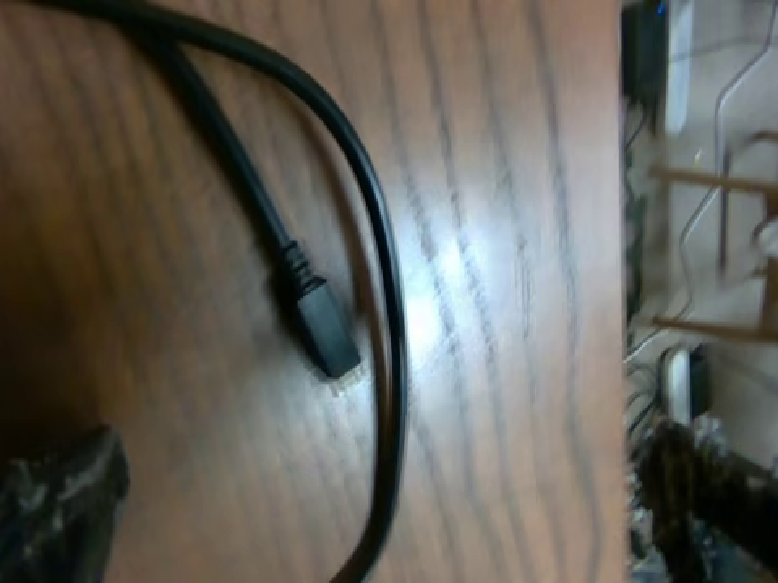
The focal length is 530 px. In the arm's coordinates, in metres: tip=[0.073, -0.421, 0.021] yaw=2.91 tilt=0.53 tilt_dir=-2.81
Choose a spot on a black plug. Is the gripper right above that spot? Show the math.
Black plug: at (321, 324)
Spot straight below the gripper: (319, 423)
Gap right in the image: about -0.001 m
Gap up in the image: about 0.025 m
Image right, in the arm's axes = (cos(yaw), sin(yaw)) = (cos(2.91), sin(2.91)) = (-0.973, 0.230)
Image up, in the arm's axes = (-sin(yaw), cos(yaw)) = (-0.230, -0.973)
Move = gap right * image right + gap up * image up = -0.001 * (-0.973, 0.230) + 0.025 * (-0.230, -0.973) = (-0.005, -0.025) m
Target = tip + move = (0.073, -0.421) + (-0.005, -0.025) = (0.068, -0.446) m
Length of the move = sqrt((-0.005)^2 + (-0.025)^2) = 0.025 m
Lined up (within 0.02 m)? 0.025 >= 0.02, so no
